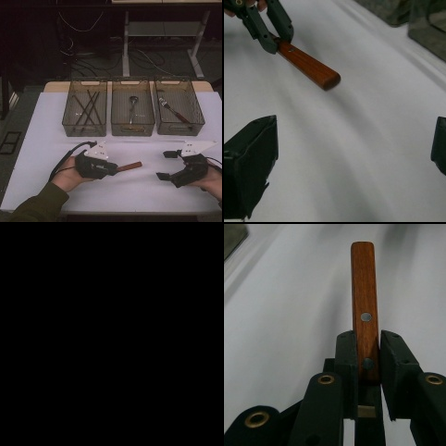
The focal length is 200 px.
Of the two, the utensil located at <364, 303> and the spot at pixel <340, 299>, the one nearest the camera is the utensil located at <364, 303>.
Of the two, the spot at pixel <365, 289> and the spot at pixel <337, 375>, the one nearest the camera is the spot at pixel <337, 375>.
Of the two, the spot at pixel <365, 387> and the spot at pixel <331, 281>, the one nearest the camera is the spot at pixel <365, 387>.
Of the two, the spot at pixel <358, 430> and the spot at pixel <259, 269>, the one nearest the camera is the spot at pixel <358, 430>.
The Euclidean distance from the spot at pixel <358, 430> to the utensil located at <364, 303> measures fifty-eight millimetres.
